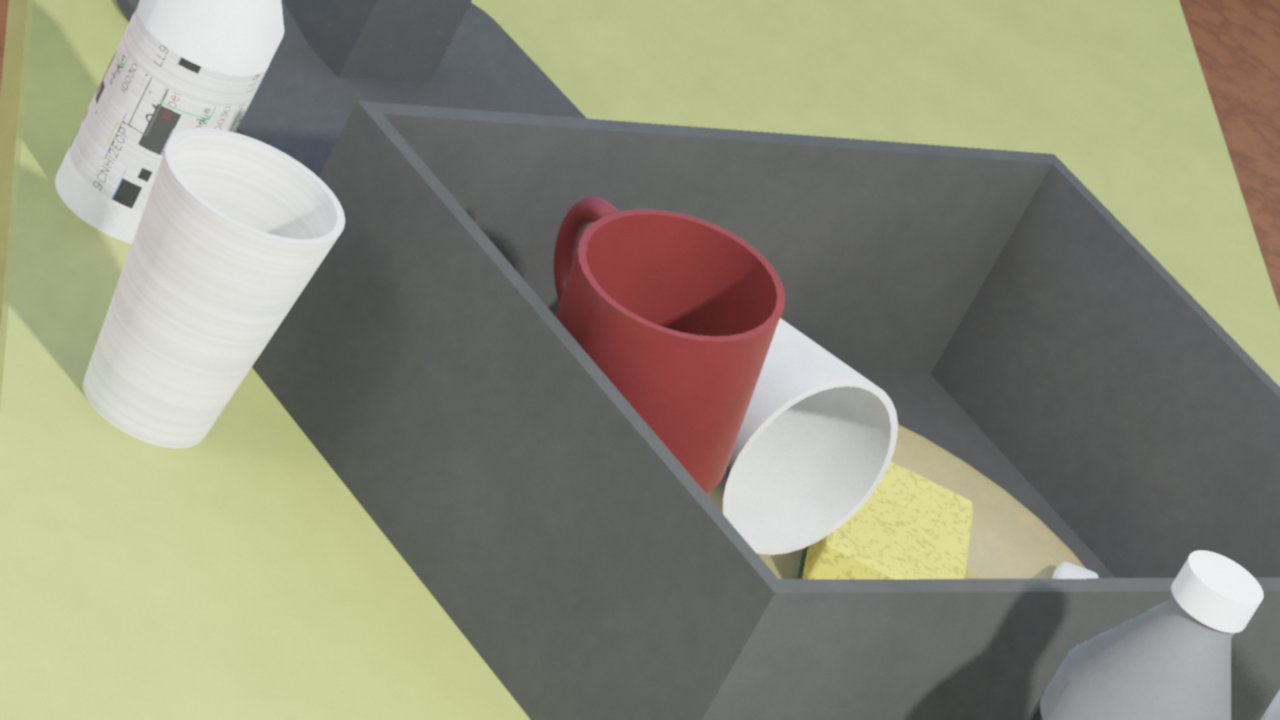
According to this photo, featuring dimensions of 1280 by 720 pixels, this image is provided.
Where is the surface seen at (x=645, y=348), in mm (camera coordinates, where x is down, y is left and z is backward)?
(-4, -2, -2020)

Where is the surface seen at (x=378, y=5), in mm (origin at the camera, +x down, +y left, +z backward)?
(-155, 114, -2361)

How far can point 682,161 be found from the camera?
2.226 meters

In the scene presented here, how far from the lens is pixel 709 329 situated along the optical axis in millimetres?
2099

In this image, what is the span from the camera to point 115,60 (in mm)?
2172

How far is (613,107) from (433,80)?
12.0 centimetres

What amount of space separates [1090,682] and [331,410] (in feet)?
1.133

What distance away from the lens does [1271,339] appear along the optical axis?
2632 millimetres

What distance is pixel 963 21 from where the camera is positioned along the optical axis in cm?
279.1

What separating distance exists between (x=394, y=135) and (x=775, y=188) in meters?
0.234

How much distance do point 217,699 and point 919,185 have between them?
0.514 metres

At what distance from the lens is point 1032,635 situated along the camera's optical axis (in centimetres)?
203.9

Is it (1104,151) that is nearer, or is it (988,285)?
(988,285)

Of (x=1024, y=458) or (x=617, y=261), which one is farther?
(x=1024, y=458)

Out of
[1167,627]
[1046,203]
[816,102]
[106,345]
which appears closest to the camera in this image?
[1167,627]

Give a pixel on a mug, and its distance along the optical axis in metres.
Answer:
[670, 321], 2.105 metres

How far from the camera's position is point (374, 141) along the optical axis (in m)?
2.096

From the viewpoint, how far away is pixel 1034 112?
8.968 ft
